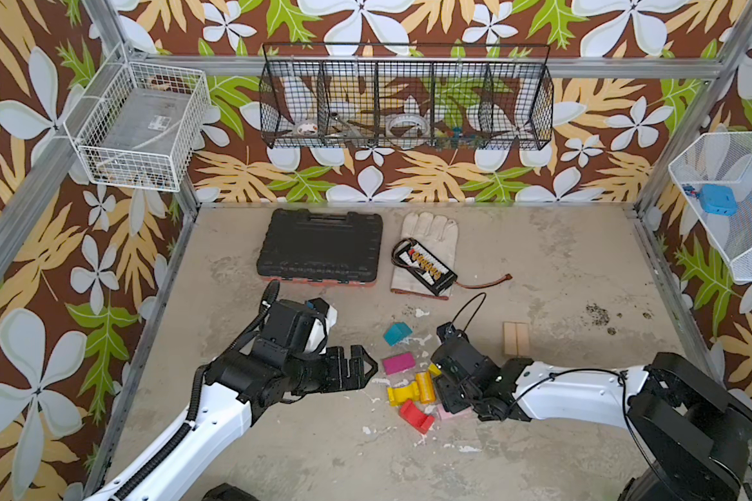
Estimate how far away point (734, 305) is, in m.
0.934
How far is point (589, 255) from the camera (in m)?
1.135
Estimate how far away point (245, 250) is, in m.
1.137
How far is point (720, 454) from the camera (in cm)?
45.3
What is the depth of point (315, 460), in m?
0.838
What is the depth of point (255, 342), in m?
0.628
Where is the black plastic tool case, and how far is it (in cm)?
(304, 246), 109.1 cm
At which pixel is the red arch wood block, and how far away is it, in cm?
(408, 411), 87.3 cm
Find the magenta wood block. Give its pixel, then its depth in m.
(404, 361), 0.953 m
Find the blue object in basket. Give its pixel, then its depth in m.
(720, 199), 0.874 m
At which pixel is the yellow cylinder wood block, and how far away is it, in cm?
(395, 395), 89.0 cm
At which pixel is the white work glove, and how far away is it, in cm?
(438, 235), 115.1 cm
